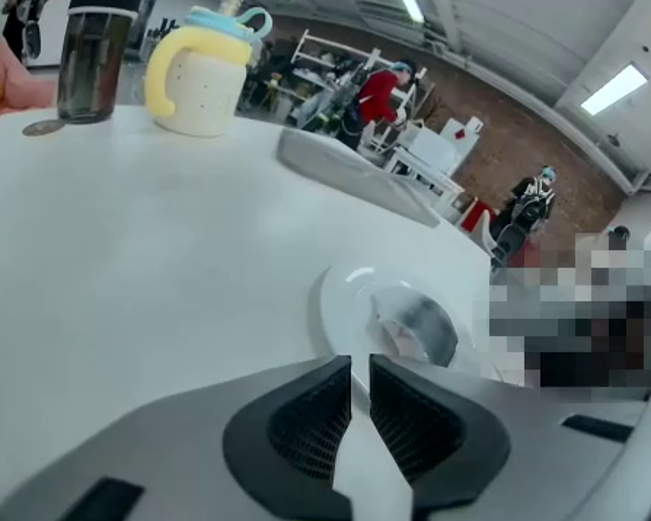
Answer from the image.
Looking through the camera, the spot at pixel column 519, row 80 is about 206.8 cm away.
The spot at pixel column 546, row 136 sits 211.3 cm from the camera.
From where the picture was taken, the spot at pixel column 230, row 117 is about 29.3 cm away.
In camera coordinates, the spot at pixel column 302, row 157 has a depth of 36.8 cm.
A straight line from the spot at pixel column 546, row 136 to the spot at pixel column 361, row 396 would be 444.2 cm long.
